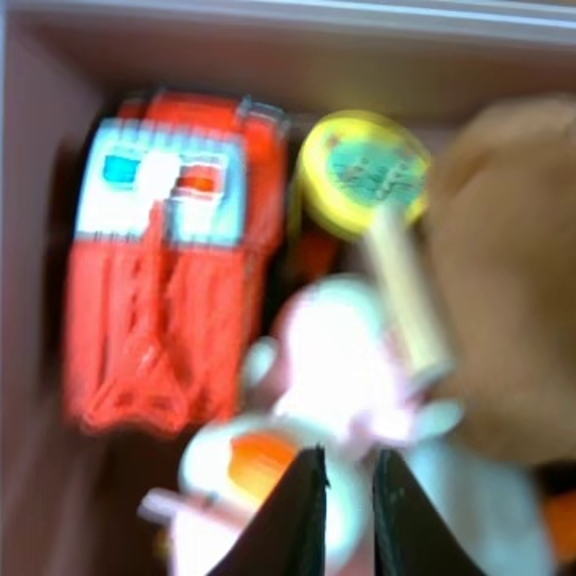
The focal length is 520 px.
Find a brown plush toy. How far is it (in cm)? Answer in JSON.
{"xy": [557, 248], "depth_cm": 13.1}
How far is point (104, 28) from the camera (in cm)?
12.4
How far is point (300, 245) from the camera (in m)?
0.17
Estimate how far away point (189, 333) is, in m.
0.14
